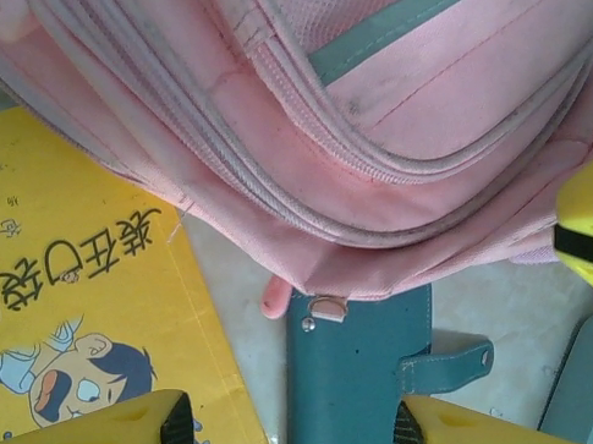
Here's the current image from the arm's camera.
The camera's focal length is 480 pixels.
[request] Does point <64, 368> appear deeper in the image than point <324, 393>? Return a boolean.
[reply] False
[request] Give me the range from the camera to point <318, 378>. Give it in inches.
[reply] 8.9 inches
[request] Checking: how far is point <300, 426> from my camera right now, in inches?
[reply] 8.8 inches
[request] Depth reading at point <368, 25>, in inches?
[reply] 5.2 inches
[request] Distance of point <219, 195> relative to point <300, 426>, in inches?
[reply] 5.4 inches
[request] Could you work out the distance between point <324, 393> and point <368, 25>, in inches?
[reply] 6.5 inches
